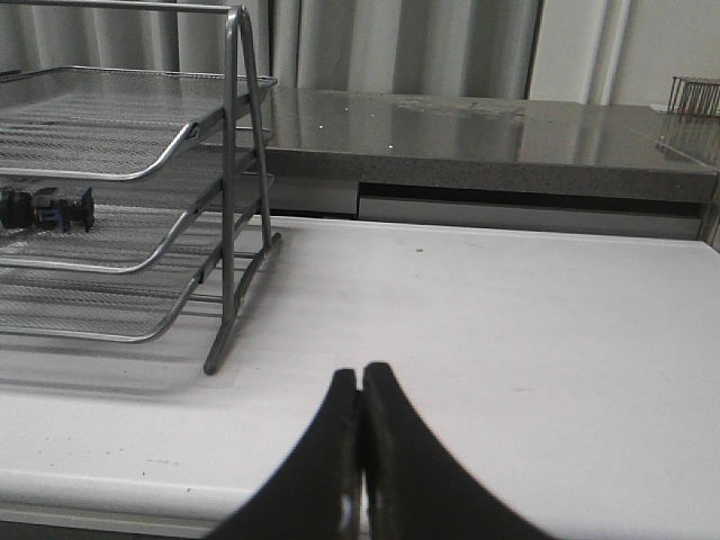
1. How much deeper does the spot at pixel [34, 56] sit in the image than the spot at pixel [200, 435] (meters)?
0.828 m
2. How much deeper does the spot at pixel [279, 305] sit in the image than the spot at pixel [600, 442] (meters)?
0.165 m
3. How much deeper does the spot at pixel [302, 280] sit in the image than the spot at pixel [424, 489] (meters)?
0.518 m
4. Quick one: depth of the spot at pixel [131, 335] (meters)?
0.398 m
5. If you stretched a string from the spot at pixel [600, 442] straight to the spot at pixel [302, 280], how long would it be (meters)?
0.327 m
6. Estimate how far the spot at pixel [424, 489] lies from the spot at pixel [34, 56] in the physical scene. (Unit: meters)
1.419 m
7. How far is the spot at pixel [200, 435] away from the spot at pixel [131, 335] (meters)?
0.089 m
